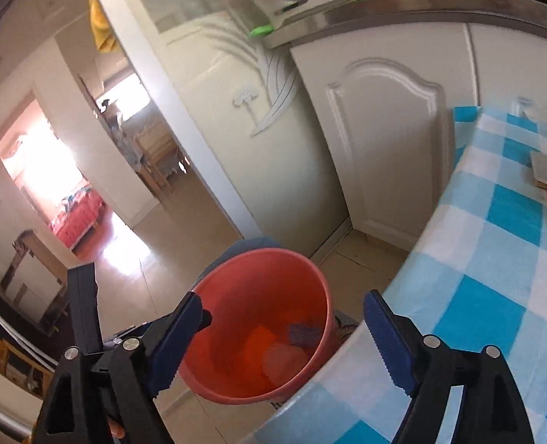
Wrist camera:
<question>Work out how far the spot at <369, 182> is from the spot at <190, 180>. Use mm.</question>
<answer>2057 mm.</answer>
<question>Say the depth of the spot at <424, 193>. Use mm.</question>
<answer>467 mm.</answer>
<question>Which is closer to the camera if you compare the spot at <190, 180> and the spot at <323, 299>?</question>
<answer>The spot at <323, 299>.</answer>
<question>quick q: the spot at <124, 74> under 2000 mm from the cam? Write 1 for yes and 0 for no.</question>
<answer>0</answer>
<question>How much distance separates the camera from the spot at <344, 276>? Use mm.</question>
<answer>813 mm.</answer>
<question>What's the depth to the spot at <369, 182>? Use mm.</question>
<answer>600 mm.</answer>
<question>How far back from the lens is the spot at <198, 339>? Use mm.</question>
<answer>310 mm.</answer>
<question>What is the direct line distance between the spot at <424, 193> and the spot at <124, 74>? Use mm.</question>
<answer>4972 mm.</answer>
